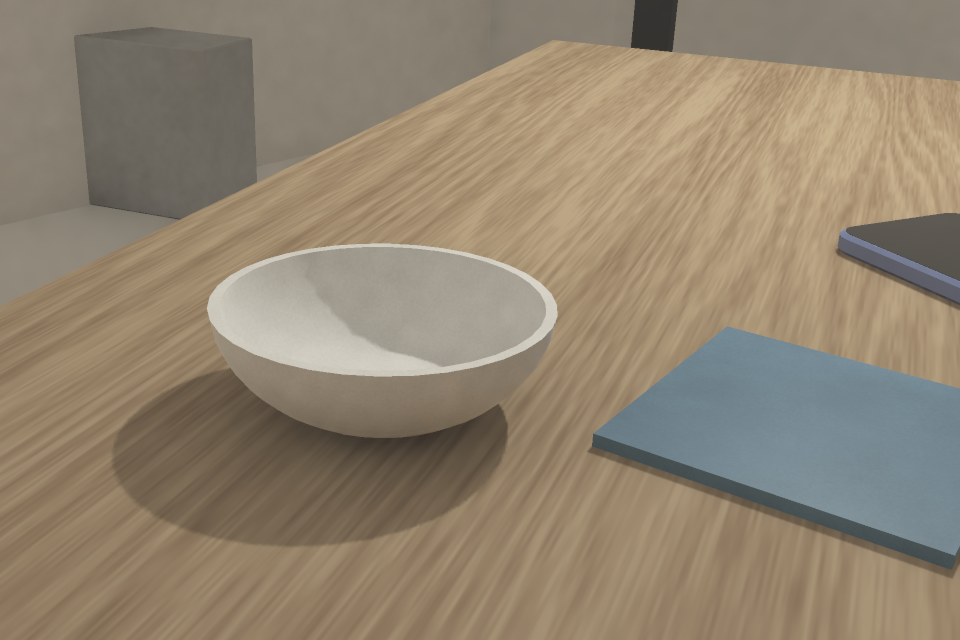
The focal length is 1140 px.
Input: Checking: how far is the point at (777, 286) from my camera right now, in mm? Roughly is fine. Return JSON.
Output: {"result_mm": 406}
Input: Is the gap between the camera and the point at (412, 362) smaller than 520 mm? Return JSON.
Output: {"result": true}
Input: I need to know: is the tile at (807, 439) over 700 mm from the camera? Return JSON.
Output: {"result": false}
Input: Quick check: how far is the bowl at (382, 332) from the point at (131, 515), in mm? Roughly is fine. Return JSON.
Output: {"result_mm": 103}
Input: Can you tell if the point at (689, 445) is more than 100 mm away from the camera? Return JSON.
Output: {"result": true}
Input: distance camera the point at (942, 399)
In mm, please. Roughly is fine. Return JSON.
Output: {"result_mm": 318}
Input: How far does the camera sit from the bowl at (382, 332), in mm? Roughly is fine. Return JSON.
Output: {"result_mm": 336}
Input: Is the point at (22, 606) nearer the camera than the point at (13, 404) is? Return JSON.
Output: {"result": true}
